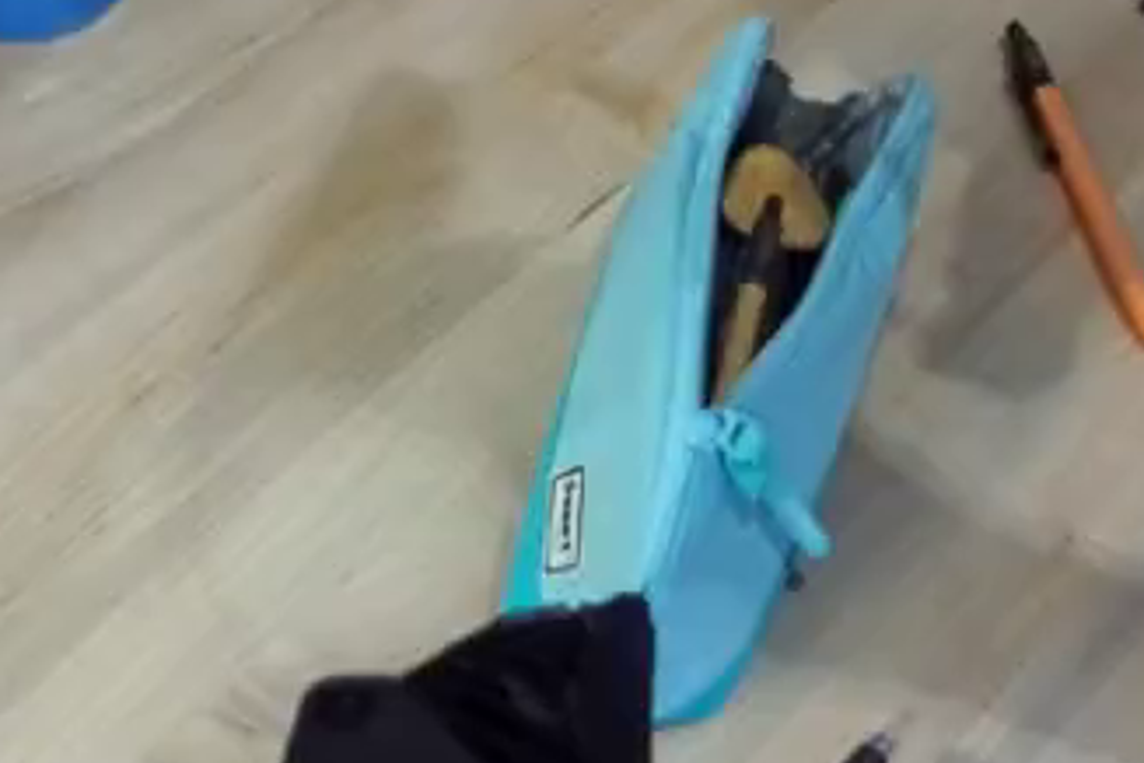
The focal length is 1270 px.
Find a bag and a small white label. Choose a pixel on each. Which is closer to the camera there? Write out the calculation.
Bag: pixel (687, 449), depth: about 34.3 cm
Small white label: pixel (565, 526), depth: about 38.7 cm
Comparison: 34.3 < 38.7
Answer: bag
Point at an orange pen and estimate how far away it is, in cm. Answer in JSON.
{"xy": [1044, 106], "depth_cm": 49.7}
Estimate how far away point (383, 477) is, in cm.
43.9
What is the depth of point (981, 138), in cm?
50.0
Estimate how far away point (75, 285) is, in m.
0.455
